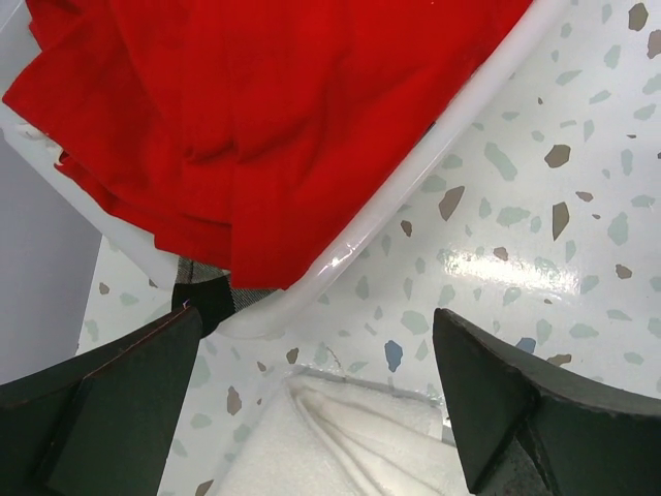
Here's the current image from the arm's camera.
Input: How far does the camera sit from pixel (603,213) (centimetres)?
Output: I'd estimate 27.2 cm.
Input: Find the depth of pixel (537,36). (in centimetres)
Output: Its depth is about 19.0 cm.
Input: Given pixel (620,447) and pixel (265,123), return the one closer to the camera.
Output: I'd say pixel (620,447).
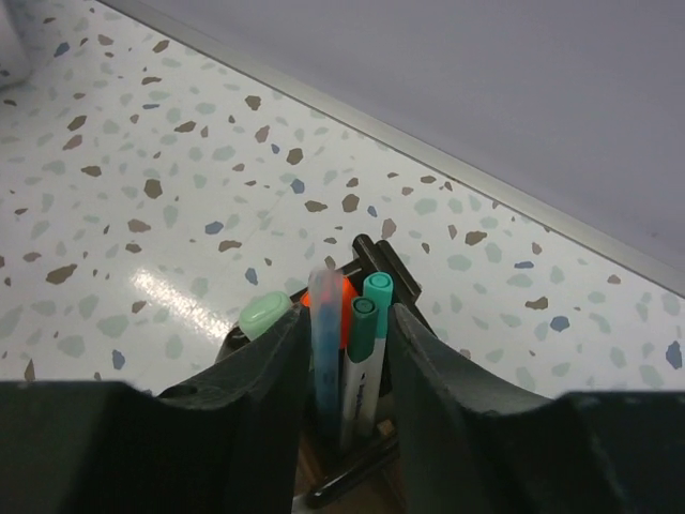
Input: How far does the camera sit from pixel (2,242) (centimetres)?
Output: I'd estimate 35.3 cm.
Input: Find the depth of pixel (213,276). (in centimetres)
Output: Its depth is about 34.4 cm.
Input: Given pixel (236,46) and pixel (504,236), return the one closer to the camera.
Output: I'd say pixel (504,236).
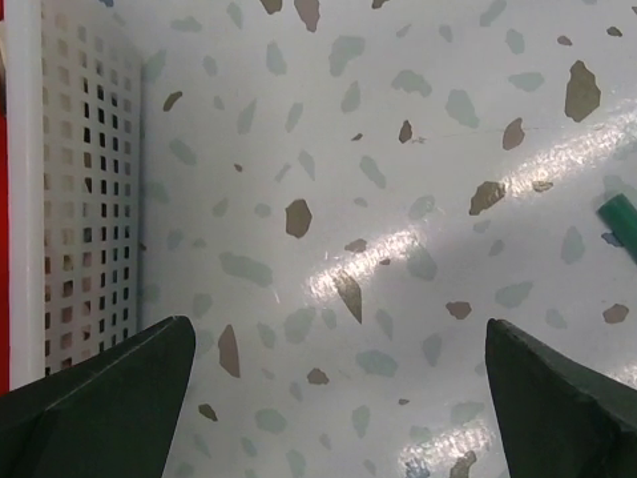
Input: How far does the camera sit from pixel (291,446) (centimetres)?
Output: I'd estimate 26.6 cm.
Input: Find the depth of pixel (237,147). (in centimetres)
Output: Its depth is about 27.1 cm.
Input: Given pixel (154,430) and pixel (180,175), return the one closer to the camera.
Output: I'd say pixel (154,430).
